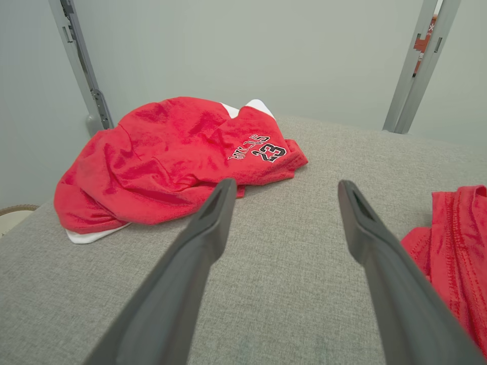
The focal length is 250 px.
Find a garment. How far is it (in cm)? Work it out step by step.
Pixel: (143, 176)
Edge pixels: (55, 196), (276, 123)
Span in the image = sqrt((276 - 55)^2 + (196 - 123)^2) = 233 px
Real span: about 24.1 cm
Depth = focal length * real span / span in the image = 250 * 24.1 / 233 = 25.9 cm
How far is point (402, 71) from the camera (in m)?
0.630
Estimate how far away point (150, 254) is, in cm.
20.3
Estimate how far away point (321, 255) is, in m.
0.208
